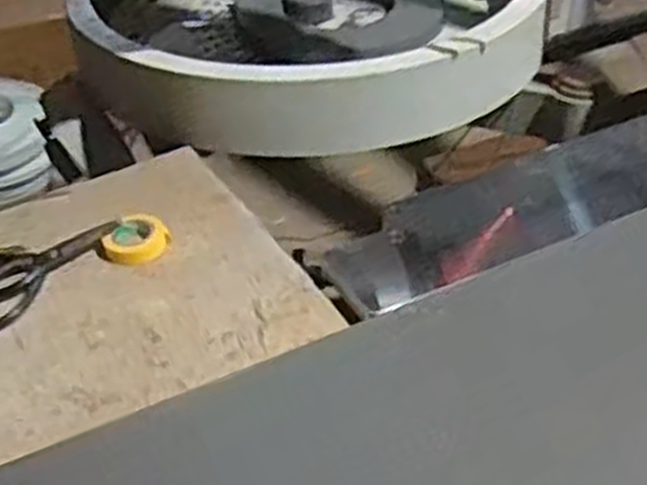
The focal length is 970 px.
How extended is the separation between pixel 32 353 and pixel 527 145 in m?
0.745

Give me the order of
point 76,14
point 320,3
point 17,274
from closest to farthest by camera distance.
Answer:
point 17,274
point 76,14
point 320,3

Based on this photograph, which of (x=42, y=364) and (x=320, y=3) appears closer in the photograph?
(x=42, y=364)

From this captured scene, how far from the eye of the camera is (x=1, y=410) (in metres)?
0.815

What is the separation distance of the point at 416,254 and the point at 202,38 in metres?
0.436

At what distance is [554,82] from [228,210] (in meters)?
0.508

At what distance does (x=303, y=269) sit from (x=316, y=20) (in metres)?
0.524

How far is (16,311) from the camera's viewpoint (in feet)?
2.975

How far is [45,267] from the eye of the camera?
0.941m

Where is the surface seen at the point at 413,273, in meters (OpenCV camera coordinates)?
(0.130, 0.045, 1.410)

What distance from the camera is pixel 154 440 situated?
93.3 cm

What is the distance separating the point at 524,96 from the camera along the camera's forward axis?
4.228 feet

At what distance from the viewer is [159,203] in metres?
1.040

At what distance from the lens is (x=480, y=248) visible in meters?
1.322

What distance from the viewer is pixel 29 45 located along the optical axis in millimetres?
2722

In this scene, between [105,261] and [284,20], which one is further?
[284,20]

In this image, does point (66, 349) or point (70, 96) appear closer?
point (66, 349)

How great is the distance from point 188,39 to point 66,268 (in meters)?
0.481

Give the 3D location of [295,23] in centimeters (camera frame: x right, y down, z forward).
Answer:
(-3.7, -29.3, 128.7)

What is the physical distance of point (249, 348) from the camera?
2.802 ft

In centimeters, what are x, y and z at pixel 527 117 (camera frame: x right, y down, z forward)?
(27.4, -16.9, 130.1)

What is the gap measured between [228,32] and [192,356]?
1.957 ft

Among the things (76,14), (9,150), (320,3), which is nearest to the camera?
(76,14)
